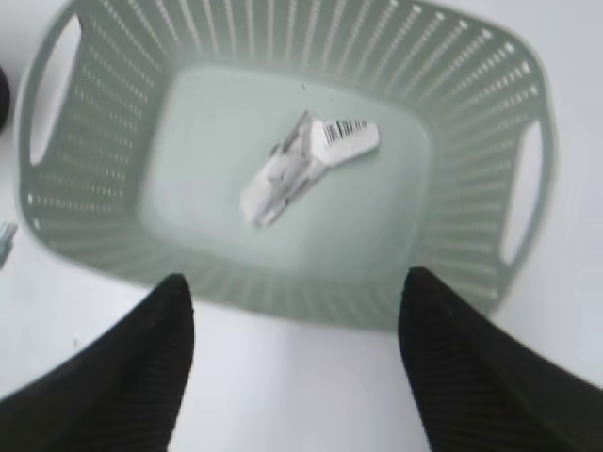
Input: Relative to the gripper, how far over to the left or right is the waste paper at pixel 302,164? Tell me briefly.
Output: Roughly 0.2 in right for the waste paper at pixel 302,164.
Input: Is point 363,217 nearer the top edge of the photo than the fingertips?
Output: Yes.
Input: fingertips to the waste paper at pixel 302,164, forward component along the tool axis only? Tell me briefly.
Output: Something like 6.1 in.
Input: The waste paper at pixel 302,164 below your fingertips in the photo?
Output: No.
